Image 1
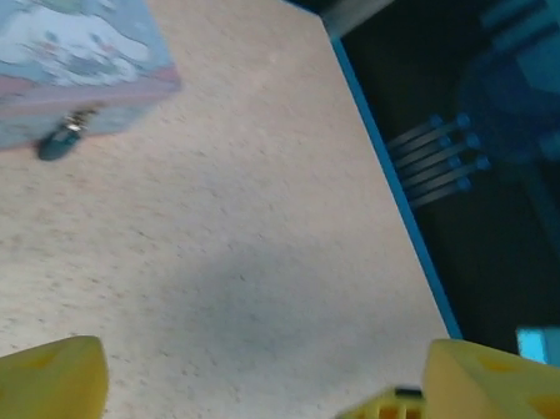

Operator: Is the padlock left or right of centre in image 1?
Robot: left
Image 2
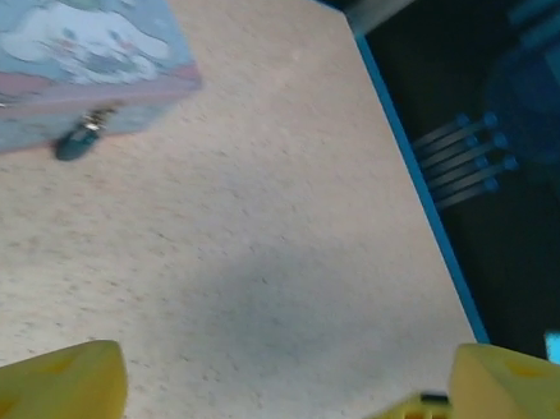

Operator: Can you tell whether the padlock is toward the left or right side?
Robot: left
